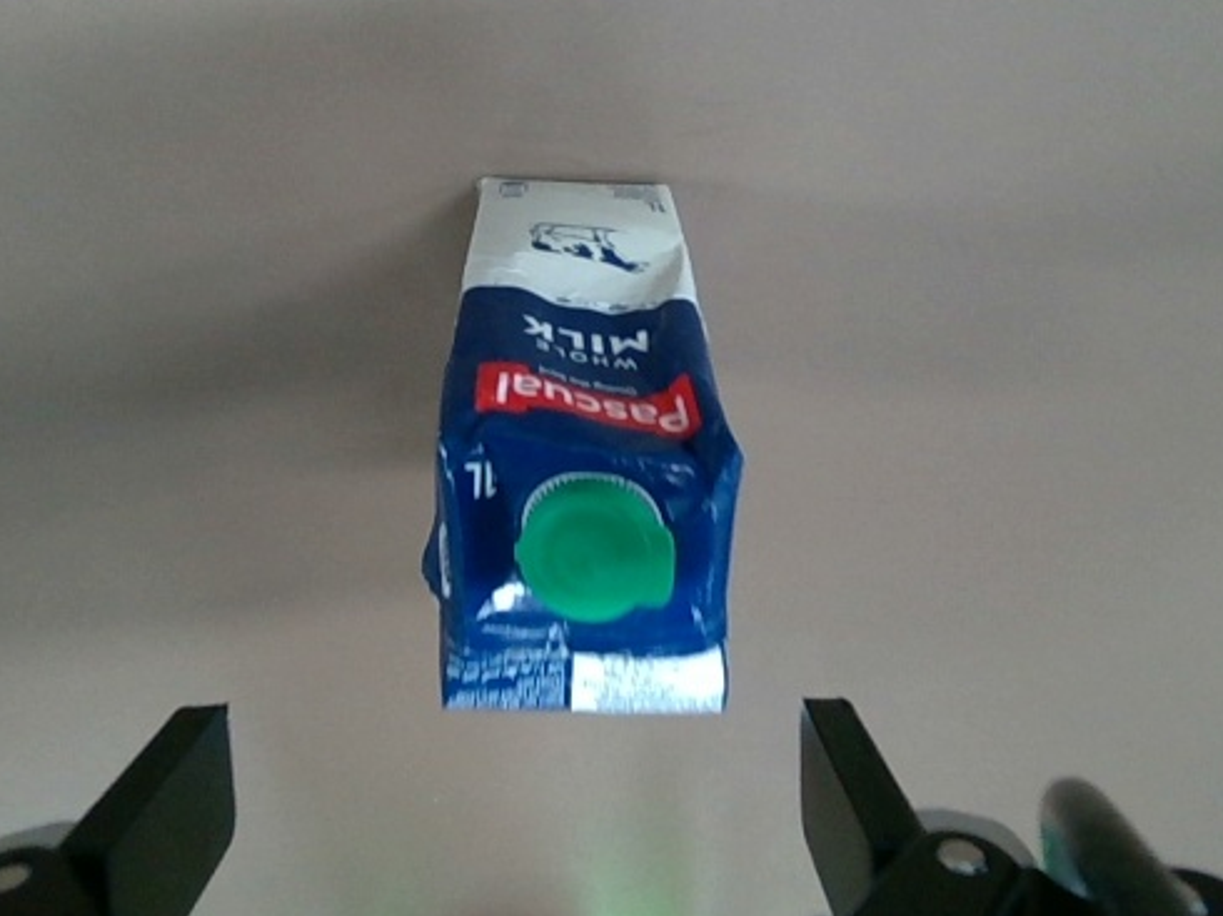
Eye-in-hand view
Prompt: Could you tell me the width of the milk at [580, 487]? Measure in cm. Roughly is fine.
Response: About 7 centimeters, judging by the image.

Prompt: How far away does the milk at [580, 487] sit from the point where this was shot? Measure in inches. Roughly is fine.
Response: Depth: 9 inches.

